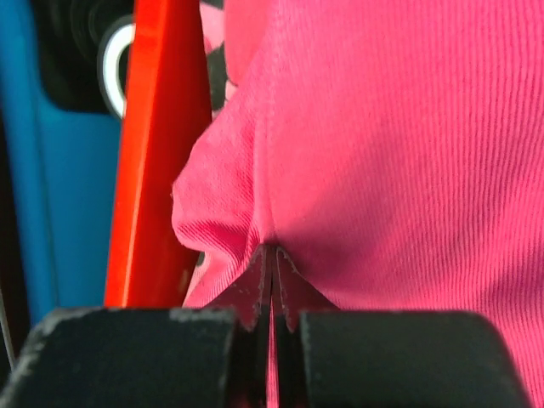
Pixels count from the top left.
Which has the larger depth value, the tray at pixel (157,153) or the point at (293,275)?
The tray at pixel (157,153)
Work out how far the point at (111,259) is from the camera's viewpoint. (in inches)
~5.6 in
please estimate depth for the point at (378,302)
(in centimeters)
~13.6 cm
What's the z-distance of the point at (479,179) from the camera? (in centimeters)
~10.8 cm
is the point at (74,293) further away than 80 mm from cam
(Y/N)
Y
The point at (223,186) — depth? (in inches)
~5.1 in
